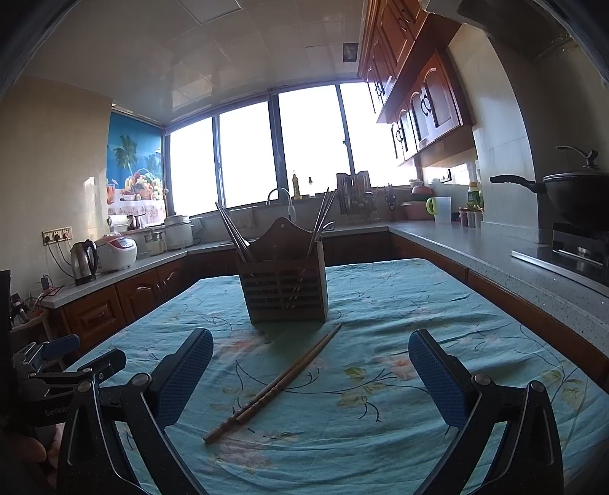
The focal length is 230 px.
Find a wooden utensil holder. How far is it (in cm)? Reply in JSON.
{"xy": [284, 288], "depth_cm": 37.2}
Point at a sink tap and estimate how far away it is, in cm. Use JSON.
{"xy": [290, 206], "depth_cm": 172.5}
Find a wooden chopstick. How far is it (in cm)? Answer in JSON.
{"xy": [265, 396], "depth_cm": 20.7}
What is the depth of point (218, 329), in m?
0.371
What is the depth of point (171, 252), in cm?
157.4
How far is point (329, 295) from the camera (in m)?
0.485
